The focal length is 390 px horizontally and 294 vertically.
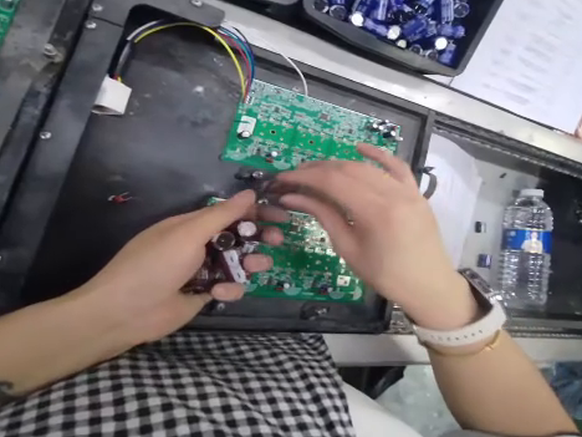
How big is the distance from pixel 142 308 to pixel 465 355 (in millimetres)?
204

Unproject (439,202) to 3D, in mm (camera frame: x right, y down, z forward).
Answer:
(194, -28, 494)

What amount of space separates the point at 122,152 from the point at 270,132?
115 mm

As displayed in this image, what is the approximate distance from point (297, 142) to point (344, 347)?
0.871ft

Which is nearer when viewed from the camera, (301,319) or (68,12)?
(68,12)

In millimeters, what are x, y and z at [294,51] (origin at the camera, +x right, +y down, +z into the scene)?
(4, -191, 323)

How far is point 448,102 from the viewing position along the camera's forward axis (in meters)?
0.394

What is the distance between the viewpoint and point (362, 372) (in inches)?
23.59

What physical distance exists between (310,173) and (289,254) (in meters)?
0.124

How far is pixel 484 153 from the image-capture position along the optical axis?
575mm

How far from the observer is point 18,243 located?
229mm

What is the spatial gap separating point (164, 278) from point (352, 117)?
24.8 centimetres

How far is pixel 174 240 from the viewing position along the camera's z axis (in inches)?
8.58

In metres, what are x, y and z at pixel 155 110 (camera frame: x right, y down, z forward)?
(-0.100, -0.108, 0.291)

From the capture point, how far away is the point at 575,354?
1.645 ft

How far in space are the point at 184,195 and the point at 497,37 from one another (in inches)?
17.30

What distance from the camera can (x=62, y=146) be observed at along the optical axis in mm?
231

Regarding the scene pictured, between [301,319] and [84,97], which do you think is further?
[301,319]

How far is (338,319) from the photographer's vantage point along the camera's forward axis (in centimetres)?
35.1

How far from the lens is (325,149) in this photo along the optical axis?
0.344 meters
